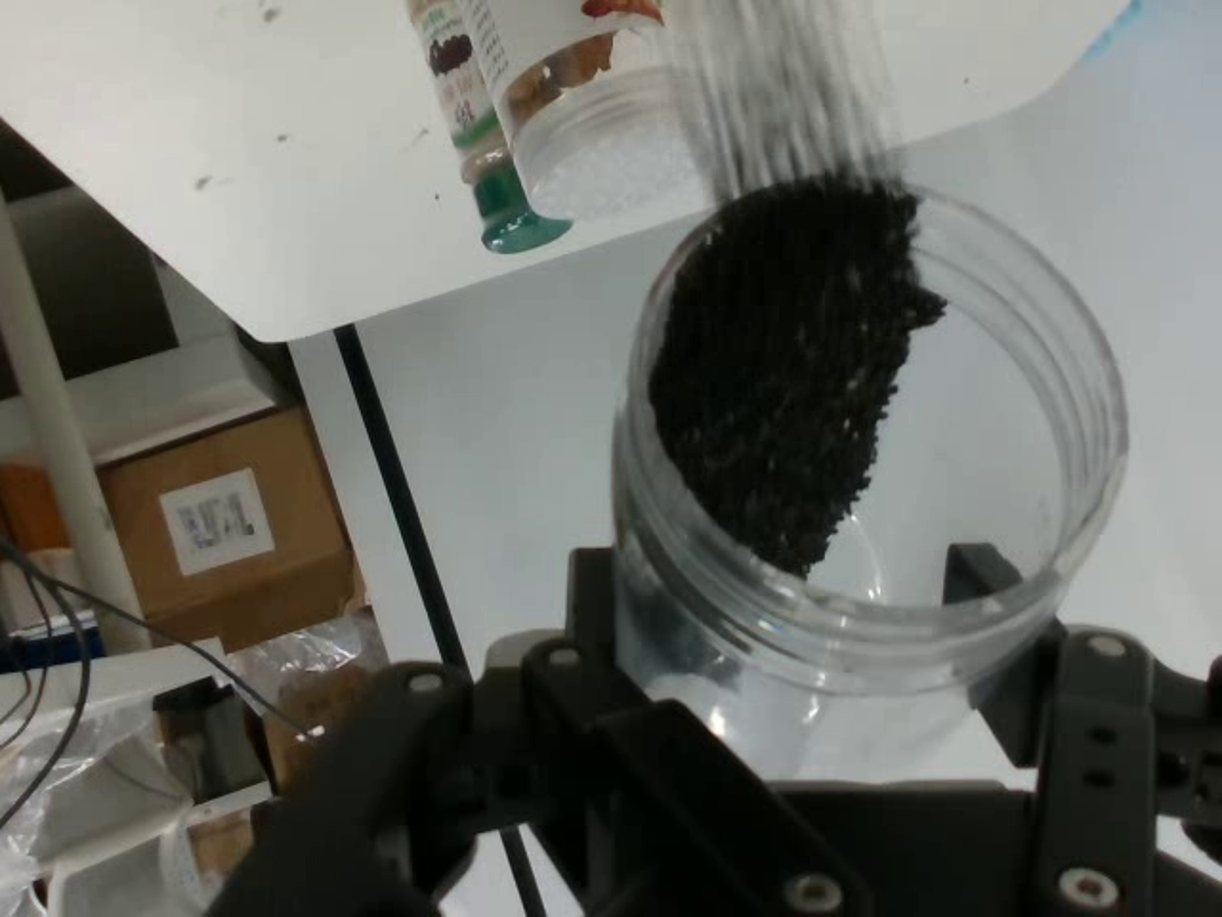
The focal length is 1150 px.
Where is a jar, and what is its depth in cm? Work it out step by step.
Location: (575, 67)
Edges: (499, 114), (671, 80)
Apparent size = sqrt((671 - 499)^2 + (114 - 80)^2) = 175 px
Real size: about 5.3 cm
Depth = focal length * real size / apparent size = 1150 * 5.3 / 175 = 34.8 cm
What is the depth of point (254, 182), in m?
0.549
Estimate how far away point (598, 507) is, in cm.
111.1
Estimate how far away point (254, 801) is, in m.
3.437
